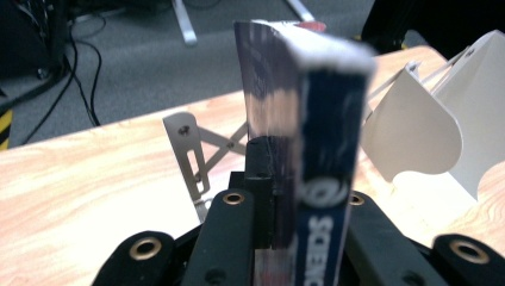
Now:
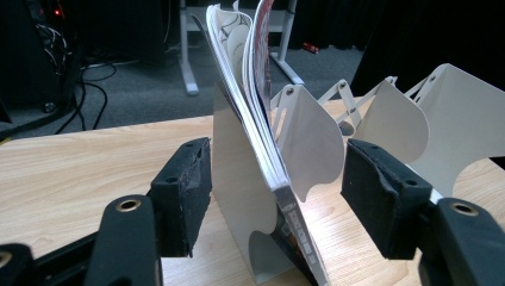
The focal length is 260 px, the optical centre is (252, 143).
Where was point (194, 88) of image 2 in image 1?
[192, 37]
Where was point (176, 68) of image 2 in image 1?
[171, 14]
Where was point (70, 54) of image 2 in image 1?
[52, 8]
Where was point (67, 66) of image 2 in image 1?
[50, 24]
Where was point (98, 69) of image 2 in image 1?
[86, 23]
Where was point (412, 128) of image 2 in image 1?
[434, 135]
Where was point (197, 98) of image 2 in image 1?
[196, 48]
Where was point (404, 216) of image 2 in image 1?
on the gripper
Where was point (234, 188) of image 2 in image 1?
hidden
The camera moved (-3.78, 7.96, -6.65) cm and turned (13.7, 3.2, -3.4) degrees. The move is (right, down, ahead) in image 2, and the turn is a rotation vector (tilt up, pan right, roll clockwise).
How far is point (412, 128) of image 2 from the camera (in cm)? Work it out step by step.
In image 1: (434, 135)
Lens distortion: small
With the camera's turn undone = (434, 135) rotated by (-13.7, -3.2, 3.4) degrees = (416, 208)
Parallax in y = 208 − 128 = 80 px
Pixels from centre = 208 − 143 = 65 px
Depth = (focal length × move down − pixels from centre × move ahead) ÷ parallax = (260 × 7.96 − 65 × (-6.65)) ÷ 80 = (2069.6 − (-432.25)) ÷ 80 = 2501.85 ÷ 80 = 31.3 cm
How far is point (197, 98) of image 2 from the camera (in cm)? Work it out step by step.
In image 1: (196, 48)
Lens distortion: small
With the camera's turn undone = (196, 48) rotated by (-13.7, -3.2, 3.4) degrees = (188, 110)
Parallax in y = 110 − 98 = 12 px
Pixels from centre = 110 − 143 = -33 px
Depth = (focal length × move down − pixels from centre × move ahead) ÷ parallax = (260 × 7.96 − (-33) × (-6.65)) ÷ 12 = (2069.6 − 219.45) ÷ 12 = 1850.15 ÷ 12 = 154.2 cm
